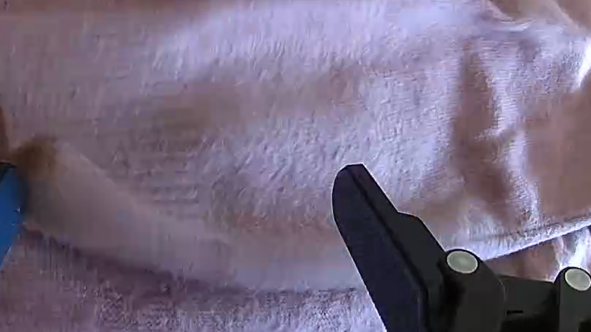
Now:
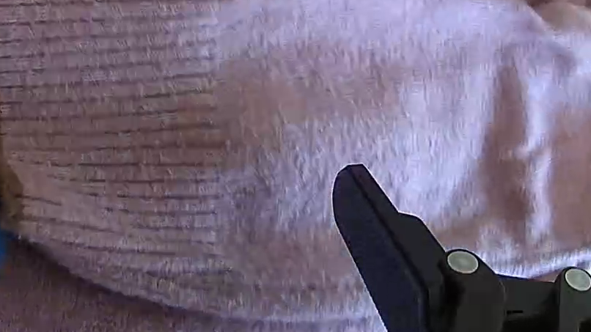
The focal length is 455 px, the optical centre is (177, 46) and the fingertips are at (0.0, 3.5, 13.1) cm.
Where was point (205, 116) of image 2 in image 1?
[182, 117]
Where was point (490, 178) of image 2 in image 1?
[463, 161]
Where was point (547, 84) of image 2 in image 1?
[513, 70]
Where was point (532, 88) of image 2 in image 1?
[498, 75]
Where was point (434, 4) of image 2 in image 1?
[392, 5]
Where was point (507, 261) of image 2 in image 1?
[491, 236]
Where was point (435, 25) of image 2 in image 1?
[395, 24]
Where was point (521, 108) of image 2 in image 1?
[488, 95]
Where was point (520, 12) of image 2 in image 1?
[479, 6]
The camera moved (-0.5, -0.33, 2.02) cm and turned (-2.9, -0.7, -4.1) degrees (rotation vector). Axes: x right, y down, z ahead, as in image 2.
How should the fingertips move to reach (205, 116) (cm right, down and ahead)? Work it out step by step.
Match in image 1: (182, 117)
Lens distortion: small
Corrected for the turn = (182, 117) rotated by (2.9, 0.7, 4.1) degrees = (183, 94)
Parallax in x = 183 - 205 = -22 px
Pixels from centre = 183 - 177 = 6 px
Depth = (focal length * move right - pixels from centre * move ahead) / parallax = (455 * (-0.5) - 6 * 2.02) / (-22) = (-227.5 - 12.12) / (-22) = -239.62 / (-22) = 10.9 cm
Right of the camera = (x - centre x) * depth / focal length = (205 - 177) * 10.9 / 455 = 0.7 cm
Down from the camera = (y - centre y) * depth / focal length = (116 - 46) * 10.9 / 455 = 1.7 cm
Offset = (right, down, depth) - fingertips = (0.7, 1.7, 10.9) - (0.0, 3.5, 13.1) = (0.7, -1.8, -2.2) cm
Between the fingers? no
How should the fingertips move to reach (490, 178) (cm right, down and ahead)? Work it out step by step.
Match in image 1: (463, 161)
Lens distortion: too large to triangulate
Depth by eye ≈ 14.7 cm
Right of the camera ≈ 12.7 cm
Down from the camera ≈ 5.4 cm
Offset = (right, down, depth) - fingertips = (12.7, 5.4, 14.7) - (0.0, 3.5, 13.1) = (12.7, 1.9, 1.6) cm
Between the fingers? no
